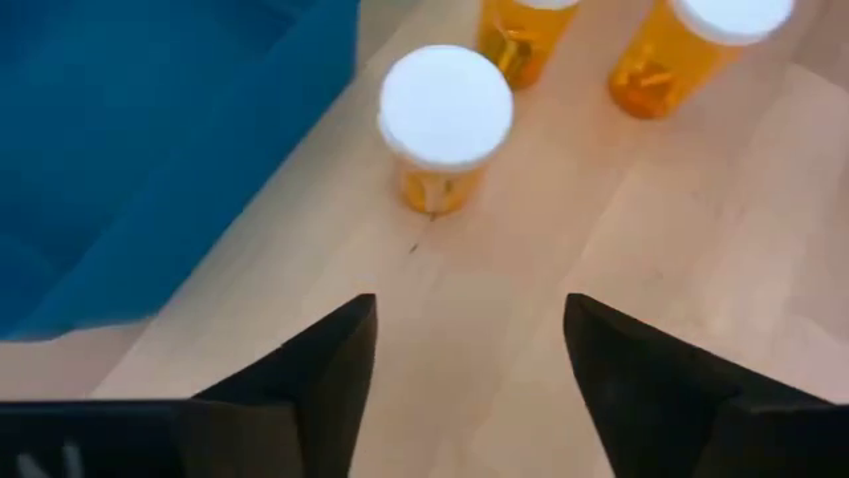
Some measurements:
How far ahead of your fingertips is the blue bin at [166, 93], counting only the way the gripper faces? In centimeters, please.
13.4 cm
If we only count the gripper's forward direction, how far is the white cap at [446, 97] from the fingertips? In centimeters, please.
7.0 cm
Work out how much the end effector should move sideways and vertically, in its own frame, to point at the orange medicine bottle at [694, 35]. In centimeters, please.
10.4 cm right, 7.7 cm up
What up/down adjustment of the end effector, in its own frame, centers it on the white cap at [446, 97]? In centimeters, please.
5.2 cm up
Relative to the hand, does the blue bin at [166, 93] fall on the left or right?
left
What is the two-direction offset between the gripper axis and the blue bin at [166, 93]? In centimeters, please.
14.5 cm left, 5.3 cm up
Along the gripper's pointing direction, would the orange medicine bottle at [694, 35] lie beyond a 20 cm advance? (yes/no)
no
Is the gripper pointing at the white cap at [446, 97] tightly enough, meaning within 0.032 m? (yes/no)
no
